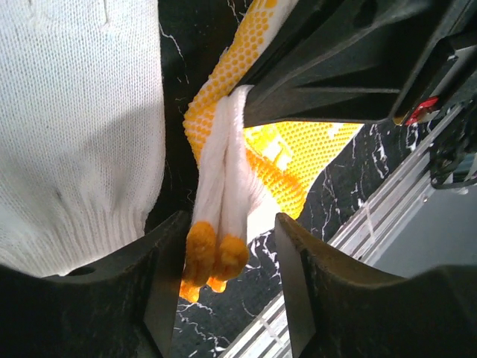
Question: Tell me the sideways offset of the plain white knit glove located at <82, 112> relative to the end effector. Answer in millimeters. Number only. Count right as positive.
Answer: -67

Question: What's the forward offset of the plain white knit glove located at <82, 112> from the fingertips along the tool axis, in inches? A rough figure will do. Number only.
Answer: 1

